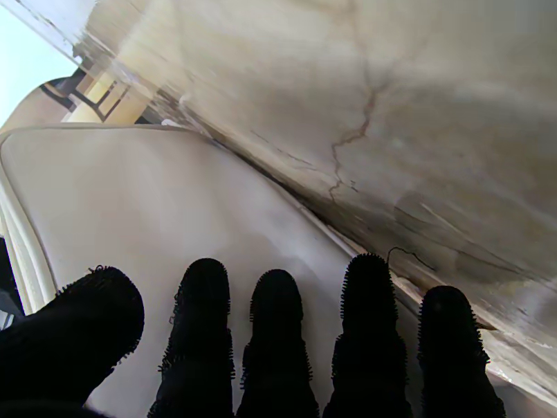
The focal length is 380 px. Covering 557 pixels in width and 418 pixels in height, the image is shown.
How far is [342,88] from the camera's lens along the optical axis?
0.065 m

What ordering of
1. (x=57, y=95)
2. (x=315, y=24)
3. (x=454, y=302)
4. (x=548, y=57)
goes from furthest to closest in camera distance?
1. (x=57, y=95)
2. (x=454, y=302)
3. (x=315, y=24)
4. (x=548, y=57)

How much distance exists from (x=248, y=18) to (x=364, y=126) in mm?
28

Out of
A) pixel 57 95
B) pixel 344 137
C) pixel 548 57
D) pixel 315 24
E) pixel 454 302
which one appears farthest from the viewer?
pixel 57 95

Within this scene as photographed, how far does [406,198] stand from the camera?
9.1cm

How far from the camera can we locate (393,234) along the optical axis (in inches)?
5.28

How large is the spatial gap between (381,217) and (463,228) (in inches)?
1.66

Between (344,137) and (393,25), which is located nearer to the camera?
(393,25)

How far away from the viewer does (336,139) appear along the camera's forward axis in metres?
0.088

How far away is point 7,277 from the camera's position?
215mm

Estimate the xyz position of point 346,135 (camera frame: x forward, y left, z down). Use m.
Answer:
(0.081, -0.015, -0.016)

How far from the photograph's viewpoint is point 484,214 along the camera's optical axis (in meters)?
0.069

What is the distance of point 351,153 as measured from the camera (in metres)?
0.089

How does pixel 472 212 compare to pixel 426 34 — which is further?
pixel 472 212

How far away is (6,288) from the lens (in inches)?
8.42

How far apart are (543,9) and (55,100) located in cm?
108.7

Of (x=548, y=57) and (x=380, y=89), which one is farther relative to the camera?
(x=380, y=89)

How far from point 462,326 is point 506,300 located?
0.017 m

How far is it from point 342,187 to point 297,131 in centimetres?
2.9

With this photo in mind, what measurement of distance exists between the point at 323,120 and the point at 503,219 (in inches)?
1.60

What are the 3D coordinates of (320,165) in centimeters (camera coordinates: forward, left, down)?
(11.7, -1.3, -1.3)

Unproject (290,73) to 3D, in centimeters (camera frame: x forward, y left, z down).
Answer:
(7.4, -0.2, -2.6)

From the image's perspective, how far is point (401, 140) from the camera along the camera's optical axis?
0.219 feet
